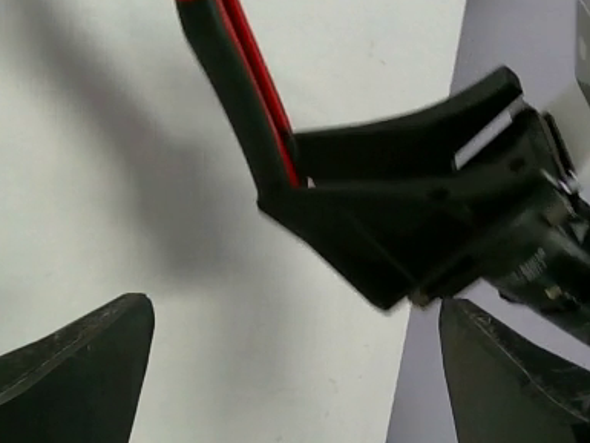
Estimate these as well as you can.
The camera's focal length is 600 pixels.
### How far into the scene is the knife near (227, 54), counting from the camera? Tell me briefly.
It's about 234mm away.

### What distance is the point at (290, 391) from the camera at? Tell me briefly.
I'd estimate 533mm.

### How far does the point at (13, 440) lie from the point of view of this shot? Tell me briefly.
84mm or so.

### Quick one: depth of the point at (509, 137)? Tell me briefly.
268mm.

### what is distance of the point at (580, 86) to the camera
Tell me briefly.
It's 263mm away.

